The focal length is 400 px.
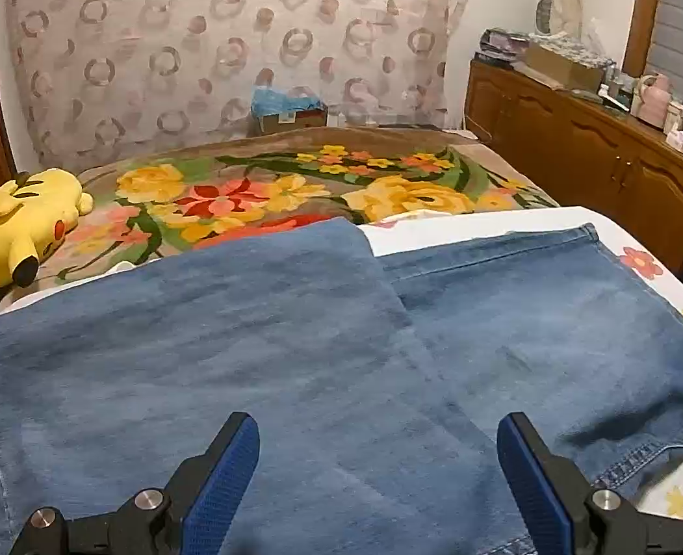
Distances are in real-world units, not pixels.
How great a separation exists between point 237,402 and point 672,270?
4.602 ft

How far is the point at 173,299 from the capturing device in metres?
0.190

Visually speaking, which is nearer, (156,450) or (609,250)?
(156,450)

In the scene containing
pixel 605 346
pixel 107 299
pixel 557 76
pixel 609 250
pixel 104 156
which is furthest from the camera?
pixel 104 156

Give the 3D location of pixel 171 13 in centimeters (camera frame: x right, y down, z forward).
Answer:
(-76.7, -117.0, 136.4)

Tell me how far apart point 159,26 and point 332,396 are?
1.866 meters

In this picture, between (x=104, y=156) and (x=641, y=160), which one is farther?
(x=104, y=156)

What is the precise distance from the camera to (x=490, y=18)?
68.06 inches

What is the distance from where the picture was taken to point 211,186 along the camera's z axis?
994 mm

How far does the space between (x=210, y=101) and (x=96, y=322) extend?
1.792 meters

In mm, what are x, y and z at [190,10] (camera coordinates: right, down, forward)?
(-687, -1188, 1386)

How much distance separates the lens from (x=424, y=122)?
2.002 metres

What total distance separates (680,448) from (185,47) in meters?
1.969

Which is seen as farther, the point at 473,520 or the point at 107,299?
the point at 107,299

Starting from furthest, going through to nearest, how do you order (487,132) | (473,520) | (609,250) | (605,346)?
(487,132)
(609,250)
(605,346)
(473,520)

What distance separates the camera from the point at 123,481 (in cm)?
13.8

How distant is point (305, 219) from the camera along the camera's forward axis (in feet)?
2.850

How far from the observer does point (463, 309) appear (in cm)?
23.2

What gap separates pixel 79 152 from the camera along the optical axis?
5.177ft

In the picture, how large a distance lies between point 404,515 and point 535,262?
0.686 feet

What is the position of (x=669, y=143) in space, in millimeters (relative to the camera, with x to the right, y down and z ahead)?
(1085, -498, 962)

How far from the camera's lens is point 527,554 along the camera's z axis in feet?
0.368

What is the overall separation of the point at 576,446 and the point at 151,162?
4.043 ft
